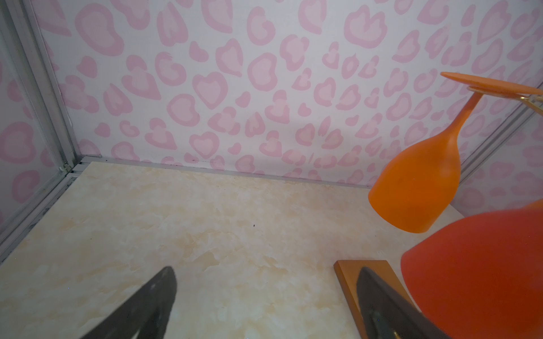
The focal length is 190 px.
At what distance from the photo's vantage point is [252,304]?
11.52 inches

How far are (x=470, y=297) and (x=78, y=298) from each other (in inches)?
16.13

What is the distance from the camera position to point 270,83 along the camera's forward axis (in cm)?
43.2

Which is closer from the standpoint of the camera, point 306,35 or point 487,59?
point 306,35

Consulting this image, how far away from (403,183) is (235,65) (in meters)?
0.362

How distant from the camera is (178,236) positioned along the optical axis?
34.4cm

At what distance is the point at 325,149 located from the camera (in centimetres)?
56.1

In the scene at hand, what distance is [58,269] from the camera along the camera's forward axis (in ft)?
0.867

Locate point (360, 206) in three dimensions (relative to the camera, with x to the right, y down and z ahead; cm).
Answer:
(27.8, 9.9, 54.8)

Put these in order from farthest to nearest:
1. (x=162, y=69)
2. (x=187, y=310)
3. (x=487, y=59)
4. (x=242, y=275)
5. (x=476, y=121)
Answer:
(x=476, y=121) → (x=487, y=59) → (x=162, y=69) → (x=242, y=275) → (x=187, y=310)

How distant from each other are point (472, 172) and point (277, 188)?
0.737 m

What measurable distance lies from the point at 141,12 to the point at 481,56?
0.771 meters

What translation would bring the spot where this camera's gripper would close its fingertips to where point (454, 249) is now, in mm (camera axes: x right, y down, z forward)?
(151, 8, 55)

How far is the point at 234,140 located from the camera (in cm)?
49.7

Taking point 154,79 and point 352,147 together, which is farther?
point 352,147

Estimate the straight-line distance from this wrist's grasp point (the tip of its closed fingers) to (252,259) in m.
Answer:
0.273

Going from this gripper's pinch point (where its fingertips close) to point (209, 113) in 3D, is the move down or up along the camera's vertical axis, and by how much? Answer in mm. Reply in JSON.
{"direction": "up", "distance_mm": 174}

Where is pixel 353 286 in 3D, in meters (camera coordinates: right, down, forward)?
(0.155, 0.191, 0.330)

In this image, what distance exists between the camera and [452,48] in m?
0.454

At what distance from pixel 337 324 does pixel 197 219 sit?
296mm

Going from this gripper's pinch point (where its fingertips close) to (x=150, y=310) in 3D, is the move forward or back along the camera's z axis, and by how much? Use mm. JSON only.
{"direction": "back", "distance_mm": 19}

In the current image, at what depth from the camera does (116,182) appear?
0.398 metres

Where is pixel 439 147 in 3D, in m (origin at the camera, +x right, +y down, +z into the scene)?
(0.199, -0.024, 0.215)

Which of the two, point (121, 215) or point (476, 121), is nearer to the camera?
point (121, 215)

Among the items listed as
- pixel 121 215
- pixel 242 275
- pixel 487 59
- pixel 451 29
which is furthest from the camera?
pixel 487 59

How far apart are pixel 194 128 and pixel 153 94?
10.5 centimetres

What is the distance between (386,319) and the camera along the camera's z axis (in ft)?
0.238
